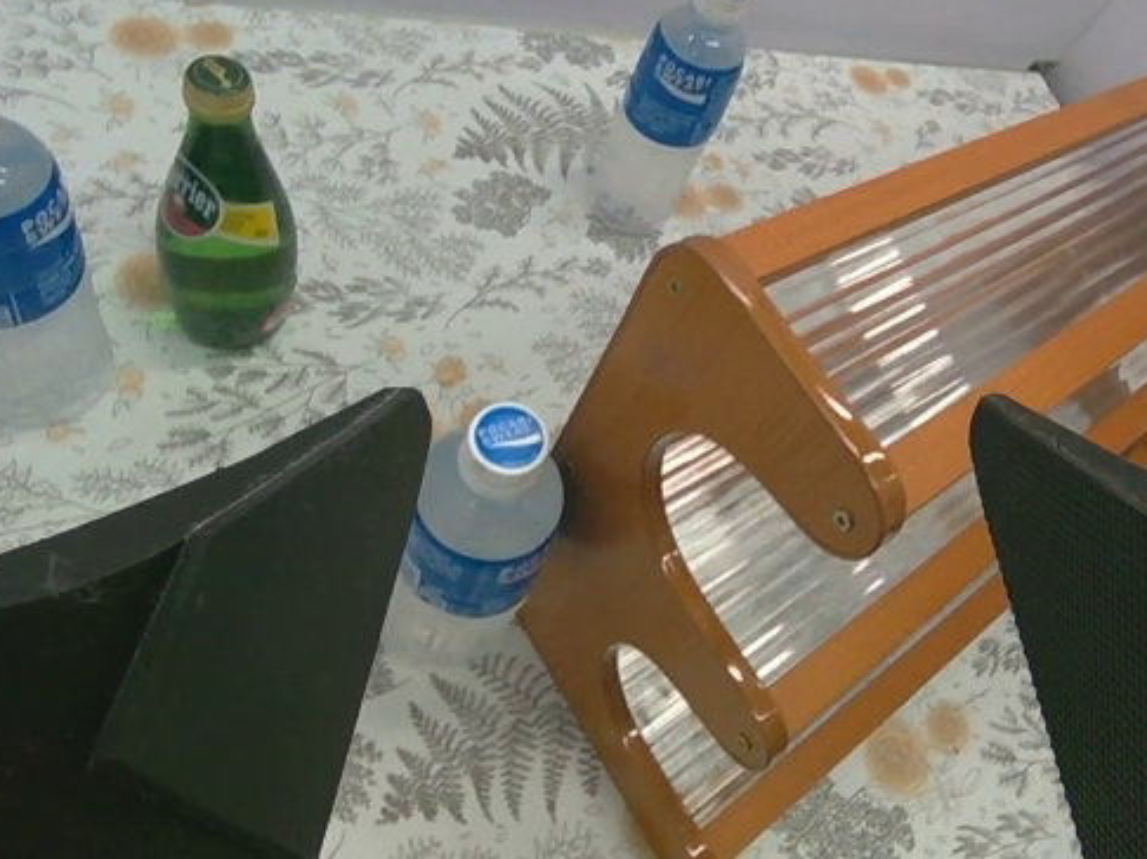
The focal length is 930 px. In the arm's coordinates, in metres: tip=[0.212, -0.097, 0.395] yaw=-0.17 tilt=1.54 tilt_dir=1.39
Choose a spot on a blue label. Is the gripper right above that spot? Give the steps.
Blue label: pixel (24, 258)
Spot straight below the gripper: (394, 804)
Error right in the picture ≈ -0.200 m
Error up in the picture ≈ 0.164 m
Picture right, in the arm's axes = (cos(yaw), sin(yaw)) = (cos(-0.17), sin(-0.17)) = (0.986, -0.169)
Picture up, in the arm's axes = (-sin(yaw), cos(yaw)) = (0.169, 0.986)
Move = error right × picture right + error up × picture up = -0.200 × (0.986, -0.169) + 0.164 × (0.169, 0.986) = (-0.169, 0.196) m
Goal = tip + move = (0.212, -0.097) + (-0.169, 0.196) = (0.043, 0.099) m
Length of the move = √((-0.169)² + 0.196²) = 0.259 m
Lined up (within 0.02 m)? 0.259 ≥ 0.02, so no
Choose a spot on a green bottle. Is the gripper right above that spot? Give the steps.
Green bottle: pixel (225, 234)
Spot straight below the gripper: (394, 804)
Error right in the picture ≈ -0.140 m
Error up in the picture ≈ 0.220 m
Picture right, in the arm's axes = (cos(yaw), sin(yaw)) = (cos(-0.17), sin(-0.17)) = (0.986, -0.169)
Picture up, in the arm's axes = (-sin(yaw), cos(yaw)) = (0.169, 0.986)
Move = error right × picture right + error up × picture up = -0.140 × (0.986, -0.169) + 0.220 × (0.169, 0.986) = (-0.101, 0.241) m
Goal = tip + move = (0.212, -0.097) + (-0.101, 0.241) = (0.111, 0.144) m
Length of the move = √((-0.101)² + 0.241²) = 0.261 m
Lined up (within 0.02 m)? 0.261 ≥ 0.02, so no
